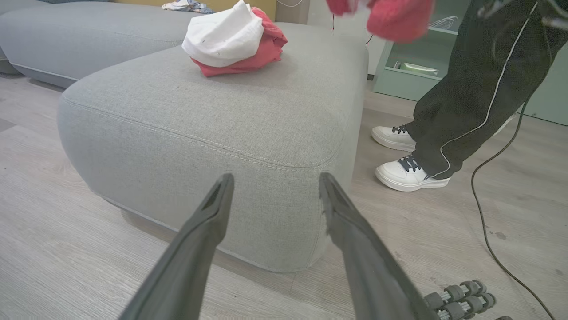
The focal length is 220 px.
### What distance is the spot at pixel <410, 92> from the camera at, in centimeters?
146.5cm.

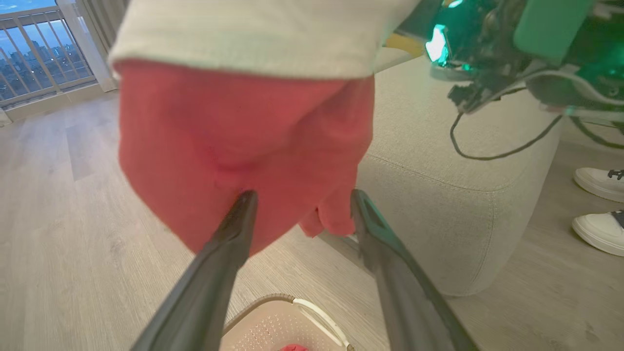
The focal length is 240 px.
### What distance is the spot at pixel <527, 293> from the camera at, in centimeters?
51.6cm.

